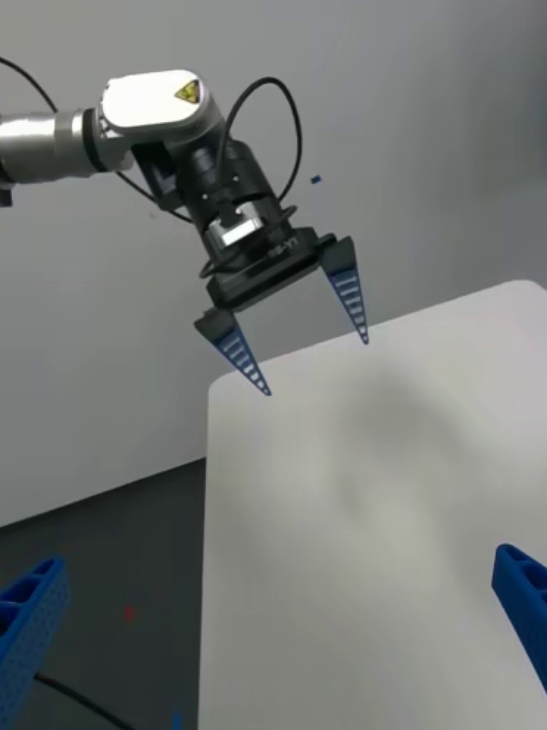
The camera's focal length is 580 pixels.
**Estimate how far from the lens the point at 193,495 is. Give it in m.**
1.99 metres

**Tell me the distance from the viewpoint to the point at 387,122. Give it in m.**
1.70 metres

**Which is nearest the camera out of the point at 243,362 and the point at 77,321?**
the point at 243,362

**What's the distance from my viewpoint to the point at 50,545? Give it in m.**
1.98 metres

